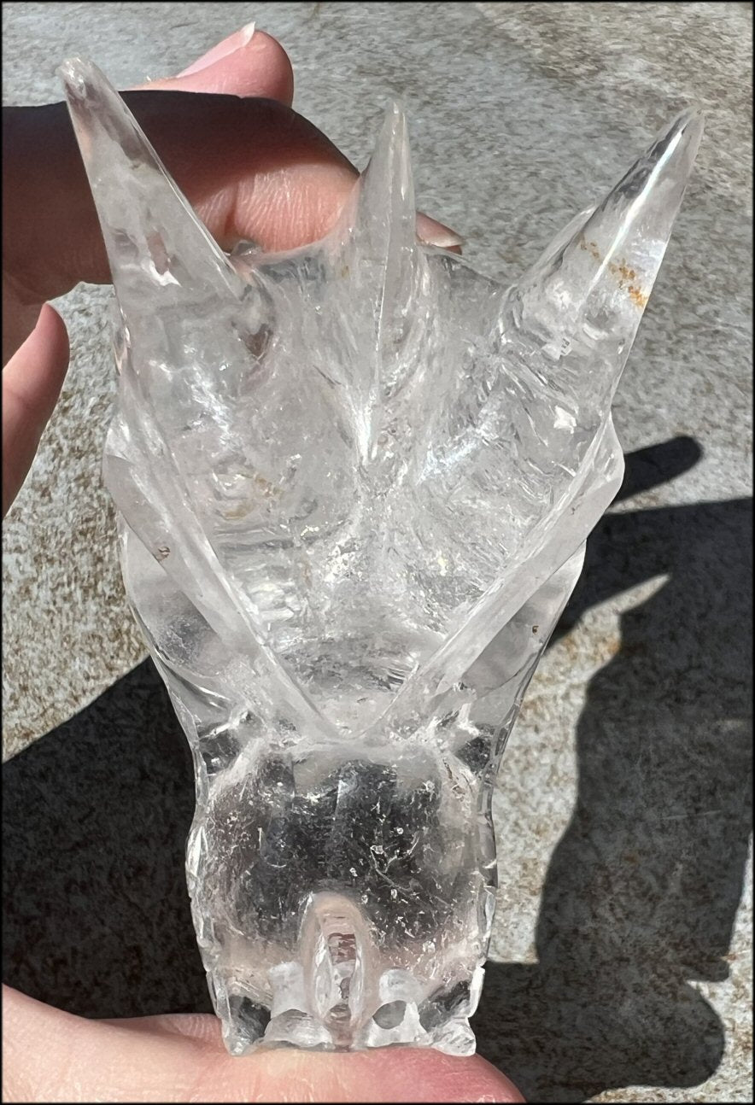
Query: Give me the range from the camera to the curved crystal horn at column 607, row 269. Measure in centimeters. Tell me briefly.
Result: It's 17.2cm away.
Query: Say how far the quartz crystal skull at column 353, row 558 is from the pointed crystal horn at column 379, row 270. Measure in centimeters. Tell me briefly.
Result: Approximately 3.1cm.
Query: Does the pointed crystal horn at column 379, row 270 fall at a range of less than 26cm from the camera? (yes/no)
Result: yes
Query: Measure the curved crystal horn at column 607, row 269 to the spot at pixel column 153, row 814, straight line. Measure in centimeters. Tell me briefly.
Result: Around 10.1cm.
Query: At what distance from the camera does the quartz crystal skull at column 353, row 558 appear in centimeters? Tell me briefly.
Result: 18.7cm or so.
